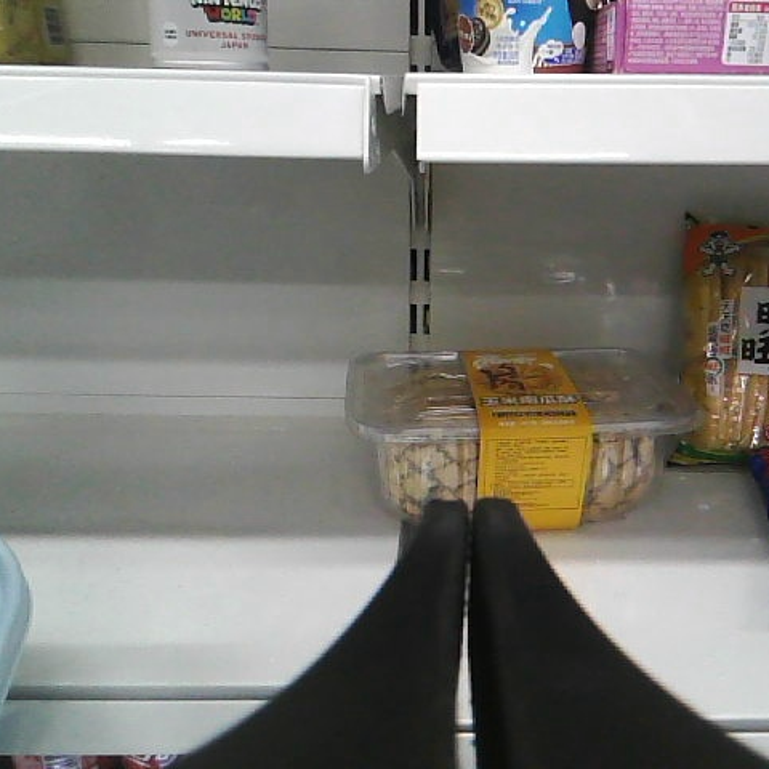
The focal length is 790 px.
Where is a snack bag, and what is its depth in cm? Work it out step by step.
Location: (755, 372)
Edges: (754, 448), (766, 227)
Size in pixels = √((766 − 754)² + (448 − 227)²) = 221 px
Real size ≈ 17.9 cm
Distance = focal length × real size ÷ size in pixels = 790 × 17.9 ÷ 221 = 64.0 cm
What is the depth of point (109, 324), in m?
0.705
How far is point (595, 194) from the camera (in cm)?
66.6
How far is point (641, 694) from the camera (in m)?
0.070
